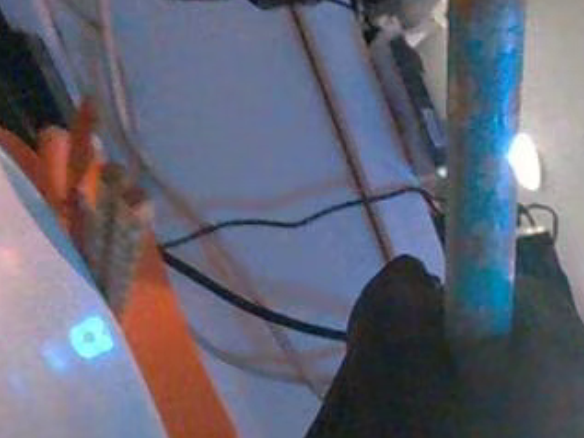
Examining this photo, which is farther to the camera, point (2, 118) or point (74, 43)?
point (74, 43)

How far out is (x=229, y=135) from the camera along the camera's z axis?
52.2 cm

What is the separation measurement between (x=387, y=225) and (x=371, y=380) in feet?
1.506

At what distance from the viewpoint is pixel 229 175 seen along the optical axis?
1.713ft

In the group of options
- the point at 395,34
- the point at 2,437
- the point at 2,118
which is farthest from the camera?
the point at 395,34

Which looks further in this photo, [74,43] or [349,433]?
[74,43]

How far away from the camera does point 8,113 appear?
43.0 cm

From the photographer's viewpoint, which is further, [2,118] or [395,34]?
[395,34]

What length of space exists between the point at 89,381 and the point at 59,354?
12 mm

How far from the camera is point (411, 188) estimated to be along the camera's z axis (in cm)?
52.7

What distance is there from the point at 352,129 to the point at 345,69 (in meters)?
0.042

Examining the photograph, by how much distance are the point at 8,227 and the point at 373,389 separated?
128 mm

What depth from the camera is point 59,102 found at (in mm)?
485

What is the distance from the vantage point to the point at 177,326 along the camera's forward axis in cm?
41.7

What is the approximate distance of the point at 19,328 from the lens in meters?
0.185

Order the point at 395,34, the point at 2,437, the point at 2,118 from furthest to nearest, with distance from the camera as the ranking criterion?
the point at 395,34, the point at 2,118, the point at 2,437

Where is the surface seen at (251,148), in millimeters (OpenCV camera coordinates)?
(-27, -48, 523)

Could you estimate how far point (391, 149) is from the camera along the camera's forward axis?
1.722 feet

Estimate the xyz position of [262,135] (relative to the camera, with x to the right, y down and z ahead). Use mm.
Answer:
(-19, -57, 523)

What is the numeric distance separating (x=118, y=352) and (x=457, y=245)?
0.163 metres

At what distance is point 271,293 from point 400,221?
10.4cm

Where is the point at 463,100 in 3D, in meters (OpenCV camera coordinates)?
(0.017, -0.012, 0.072)

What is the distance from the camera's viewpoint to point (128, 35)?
20.45 inches
